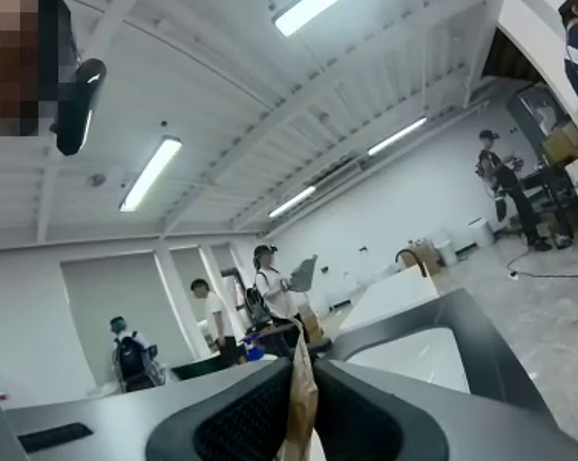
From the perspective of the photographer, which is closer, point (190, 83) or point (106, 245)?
point (190, 83)

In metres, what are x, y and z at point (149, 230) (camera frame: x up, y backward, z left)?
(0.024, -3.627, 2.352)

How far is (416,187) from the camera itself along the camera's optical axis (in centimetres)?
410.5

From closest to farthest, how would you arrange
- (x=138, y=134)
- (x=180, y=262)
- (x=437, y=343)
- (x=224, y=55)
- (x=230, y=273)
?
(x=437, y=343) < (x=224, y=55) < (x=138, y=134) < (x=180, y=262) < (x=230, y=273)

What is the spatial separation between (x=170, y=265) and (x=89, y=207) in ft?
5.663

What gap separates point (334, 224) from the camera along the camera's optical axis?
186.69 inches

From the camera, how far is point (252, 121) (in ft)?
8.777

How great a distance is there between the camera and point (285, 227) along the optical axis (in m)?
5.074

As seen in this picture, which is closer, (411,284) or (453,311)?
(453,311)

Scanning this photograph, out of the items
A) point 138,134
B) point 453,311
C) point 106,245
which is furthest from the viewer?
point 106,245

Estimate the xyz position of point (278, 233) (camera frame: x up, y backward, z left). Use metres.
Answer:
(-0.067, -5.106, 0.238)

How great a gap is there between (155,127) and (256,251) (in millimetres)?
1699

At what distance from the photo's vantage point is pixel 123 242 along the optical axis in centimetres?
338.5

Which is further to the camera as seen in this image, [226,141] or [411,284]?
[226,141]

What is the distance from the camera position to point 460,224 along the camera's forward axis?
3.789 metres

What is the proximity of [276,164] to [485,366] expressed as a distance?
12.765ft

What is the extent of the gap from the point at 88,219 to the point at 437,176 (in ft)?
19.098

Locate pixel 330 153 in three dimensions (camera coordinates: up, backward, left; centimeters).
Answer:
(141.4, -412.9, -74.7)

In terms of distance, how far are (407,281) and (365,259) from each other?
2599 mm

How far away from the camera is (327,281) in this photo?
4.860m

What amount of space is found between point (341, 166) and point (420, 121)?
5.642 ft

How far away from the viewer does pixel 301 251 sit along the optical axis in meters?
4.917

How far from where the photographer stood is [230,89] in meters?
2.092
